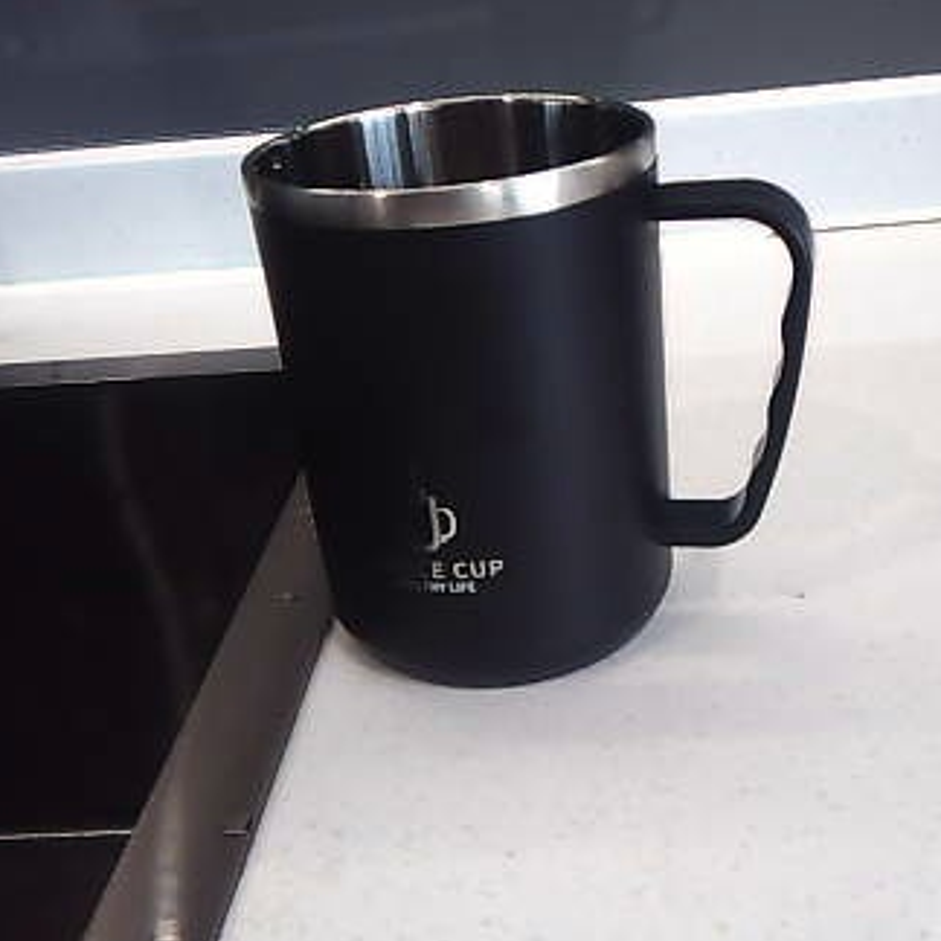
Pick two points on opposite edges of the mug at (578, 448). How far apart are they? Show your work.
True span ≈ 12.7 cm
Opposite edges: (504, 97), (619, 642)
Apparent span = sqrt((619 - 504)^2 + (642 - 97)^2) = 557 px
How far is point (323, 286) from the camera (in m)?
0.250
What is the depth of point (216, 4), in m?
0.549
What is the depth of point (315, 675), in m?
0.307
